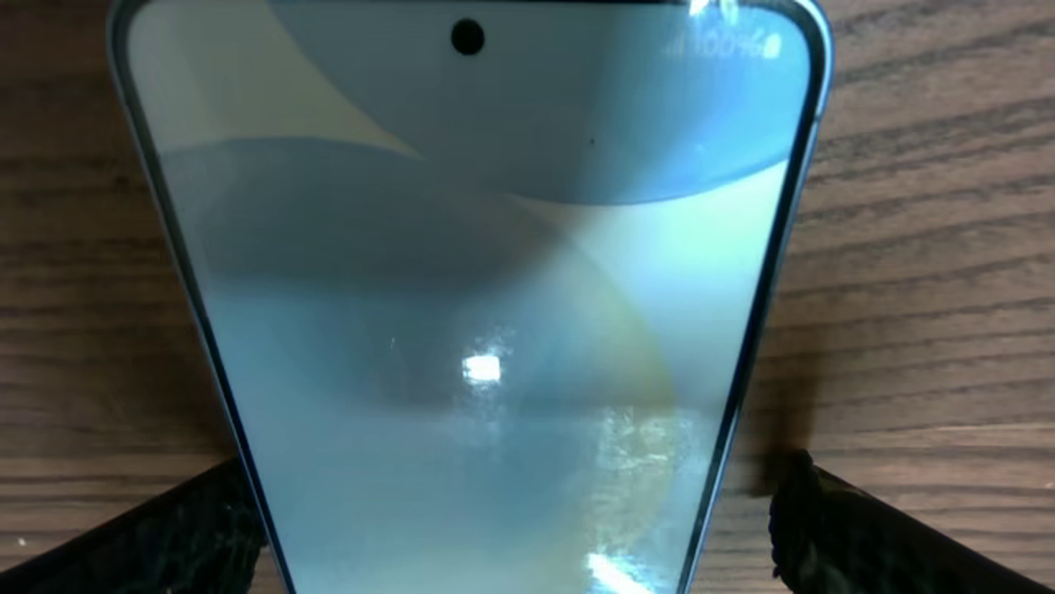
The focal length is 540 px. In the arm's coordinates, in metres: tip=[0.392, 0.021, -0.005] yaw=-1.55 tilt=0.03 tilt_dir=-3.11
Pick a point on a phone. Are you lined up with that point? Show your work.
Phone: pixel (478, 183)
Spot straight below the gripper: (523, 487)
Error right in the picture ≈ -0.006 m
Error up in the picture ≈ 0.056 m
Picture right, in the arm's axes = (cos(yaw), sin(yaw)) = (cos(-1.55), sin(-1.55)) = (0.021, -1.000)
Picture up, in the arm's axes = (-sin(yaw), cos(yaw)) = (1.000, 0.021)
Move = error right × picture right + error up × picture up = -0.006 × (0.021, -1.000) + 0.056 × (1.000, 0.021) = (0.056, 0.007) m
Goal = tip + move = (0.392, 0.021) + (0.056, 0.007) = (0.448, 0.028) m
Distance to move = √(0.056² + 0.007²) = 0.056 m
Lined up (within 0.02 m)? 0.056 ≥ 0.02, so no
